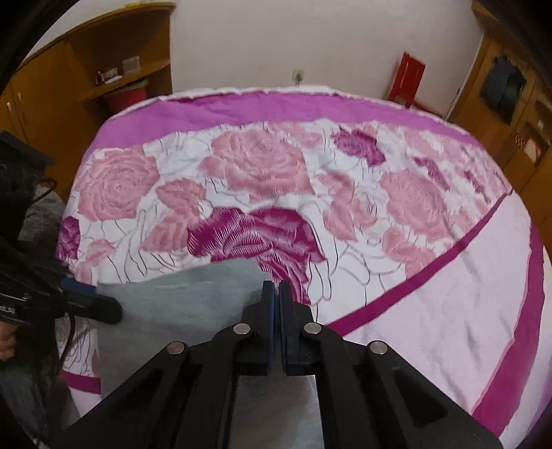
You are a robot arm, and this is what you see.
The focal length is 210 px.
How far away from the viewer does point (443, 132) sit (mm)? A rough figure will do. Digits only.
490
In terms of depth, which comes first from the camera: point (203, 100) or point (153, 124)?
point (153, 124)
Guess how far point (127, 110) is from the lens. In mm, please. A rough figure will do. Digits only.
279
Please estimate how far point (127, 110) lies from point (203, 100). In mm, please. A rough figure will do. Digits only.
154
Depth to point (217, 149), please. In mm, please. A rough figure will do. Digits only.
236
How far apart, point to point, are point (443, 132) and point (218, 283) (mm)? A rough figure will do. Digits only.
789
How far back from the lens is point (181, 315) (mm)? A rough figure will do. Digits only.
122
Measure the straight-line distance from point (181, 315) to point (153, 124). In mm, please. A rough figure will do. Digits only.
286
